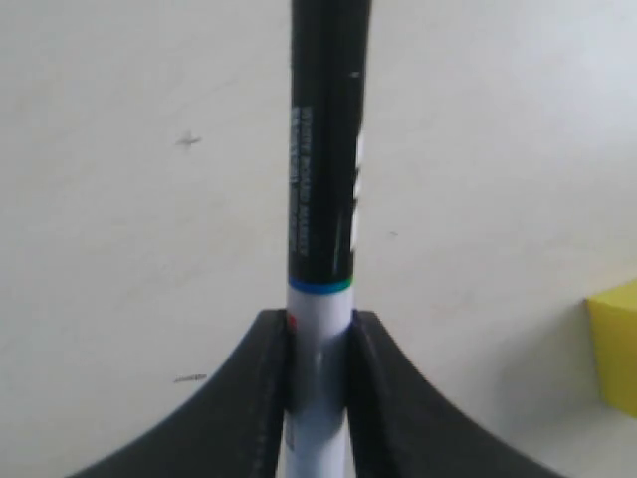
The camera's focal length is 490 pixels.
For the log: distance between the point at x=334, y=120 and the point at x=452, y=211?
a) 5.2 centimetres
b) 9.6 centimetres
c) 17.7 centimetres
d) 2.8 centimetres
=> c)
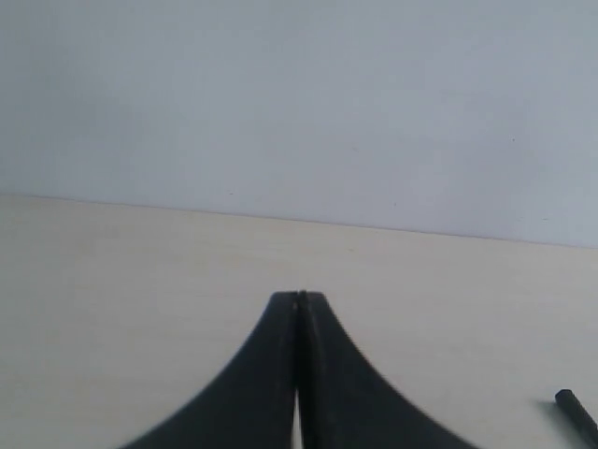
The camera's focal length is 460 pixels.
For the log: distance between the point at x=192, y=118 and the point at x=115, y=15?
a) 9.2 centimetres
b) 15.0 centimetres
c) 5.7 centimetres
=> b)
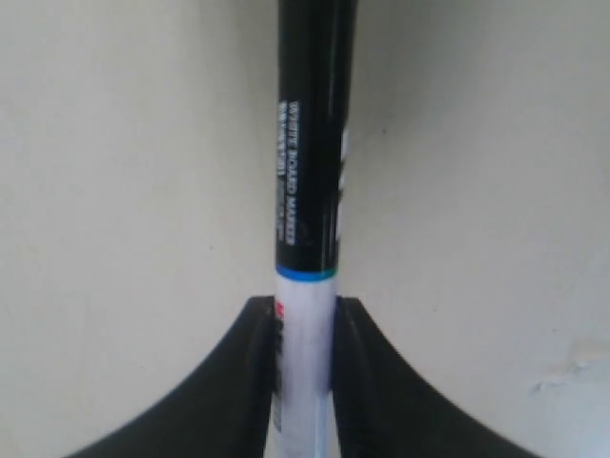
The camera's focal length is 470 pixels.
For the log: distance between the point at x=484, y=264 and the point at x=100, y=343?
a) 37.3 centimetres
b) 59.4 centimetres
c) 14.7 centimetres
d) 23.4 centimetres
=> c)
